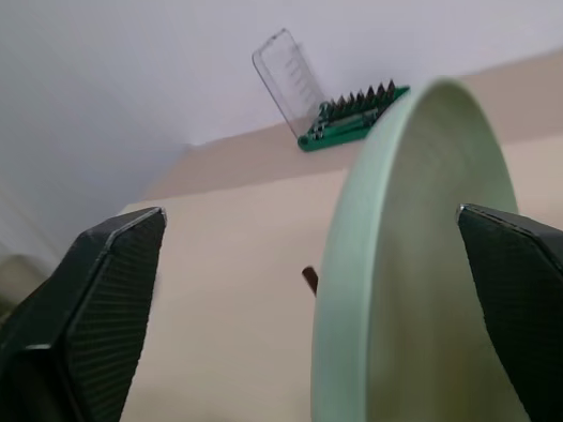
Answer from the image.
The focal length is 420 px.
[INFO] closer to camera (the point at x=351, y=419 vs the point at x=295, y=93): point at x=351, y=419
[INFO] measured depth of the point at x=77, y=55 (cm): 84.4
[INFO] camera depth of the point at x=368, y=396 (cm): 8.3
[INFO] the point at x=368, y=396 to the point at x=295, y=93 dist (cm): 59.5
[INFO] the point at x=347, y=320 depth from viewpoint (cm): 8.4
